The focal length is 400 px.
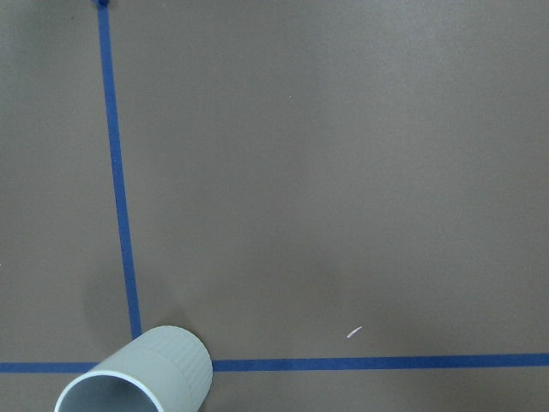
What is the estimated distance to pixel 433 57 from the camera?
302 mm

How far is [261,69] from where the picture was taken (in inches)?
12.74

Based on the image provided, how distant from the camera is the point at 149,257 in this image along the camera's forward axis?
1.136ft

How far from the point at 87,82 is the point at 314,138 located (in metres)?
0.206

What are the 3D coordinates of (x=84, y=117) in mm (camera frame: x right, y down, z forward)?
(-169, -77, 350)

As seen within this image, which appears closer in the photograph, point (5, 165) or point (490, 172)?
point (490, 172)

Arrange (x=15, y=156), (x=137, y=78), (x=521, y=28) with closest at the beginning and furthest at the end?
(x=521, y=28) < (x=137, y=78) < (x=15, y=156)

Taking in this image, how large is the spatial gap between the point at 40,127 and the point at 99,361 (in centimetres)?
21.8

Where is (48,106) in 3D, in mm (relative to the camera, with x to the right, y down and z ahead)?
(-204, -89, 355)

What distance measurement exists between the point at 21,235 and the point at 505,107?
425mm

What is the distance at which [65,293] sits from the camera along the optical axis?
0.361 metres

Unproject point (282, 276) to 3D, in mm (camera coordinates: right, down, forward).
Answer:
(6, 60, 328)

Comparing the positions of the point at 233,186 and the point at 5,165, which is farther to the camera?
the point at 5,165

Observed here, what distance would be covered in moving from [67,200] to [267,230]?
18.4cm

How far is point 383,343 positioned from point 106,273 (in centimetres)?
24.5

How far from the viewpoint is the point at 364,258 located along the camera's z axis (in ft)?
1.040

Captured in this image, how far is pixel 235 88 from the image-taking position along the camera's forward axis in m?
0.328

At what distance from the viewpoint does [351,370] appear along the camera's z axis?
0.323m

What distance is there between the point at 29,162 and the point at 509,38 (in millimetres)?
412

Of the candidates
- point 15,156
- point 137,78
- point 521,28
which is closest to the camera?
point 521,28

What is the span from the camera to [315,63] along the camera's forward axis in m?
0.317

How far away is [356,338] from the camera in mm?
321
